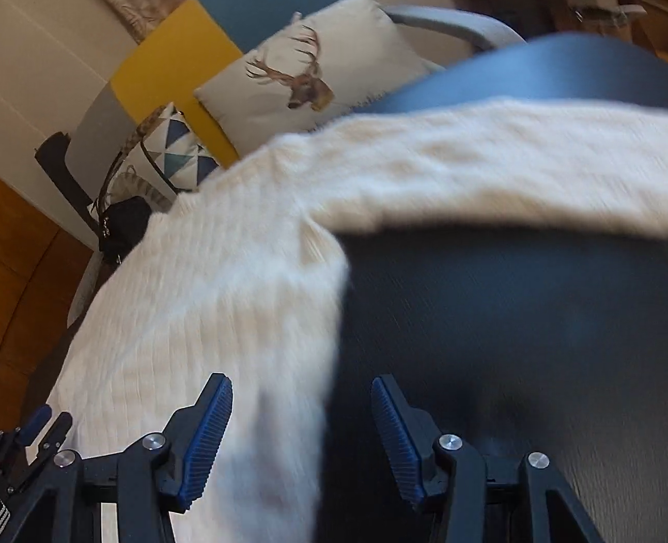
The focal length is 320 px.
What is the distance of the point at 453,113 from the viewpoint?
20.4cm

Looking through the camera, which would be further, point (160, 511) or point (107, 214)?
point (107, 214)

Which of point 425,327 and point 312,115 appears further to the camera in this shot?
point 312,115

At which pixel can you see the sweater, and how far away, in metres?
(215,306), 0.209 metres

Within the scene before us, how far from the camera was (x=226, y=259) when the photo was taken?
25.3 centimetres

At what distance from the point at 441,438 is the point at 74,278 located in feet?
5.47

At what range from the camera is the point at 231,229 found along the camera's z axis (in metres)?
0.28

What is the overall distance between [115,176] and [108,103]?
0.26 m

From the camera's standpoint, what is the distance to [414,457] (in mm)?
71

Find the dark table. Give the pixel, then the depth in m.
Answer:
(540, 346), 0.110 m

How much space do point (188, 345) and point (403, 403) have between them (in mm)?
166

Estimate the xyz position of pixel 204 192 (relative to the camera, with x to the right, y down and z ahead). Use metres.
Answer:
(-0.158, -0.101, 0.366)

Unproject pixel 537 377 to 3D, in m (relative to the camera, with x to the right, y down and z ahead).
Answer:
(0.083, 0.040, 0.104)

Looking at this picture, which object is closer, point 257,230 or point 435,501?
point 435,501

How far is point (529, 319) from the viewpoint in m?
0.12

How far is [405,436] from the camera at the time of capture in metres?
0.08

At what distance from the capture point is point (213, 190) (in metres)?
0.35

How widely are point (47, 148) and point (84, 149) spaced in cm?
26.5

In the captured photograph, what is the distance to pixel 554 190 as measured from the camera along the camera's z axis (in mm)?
129
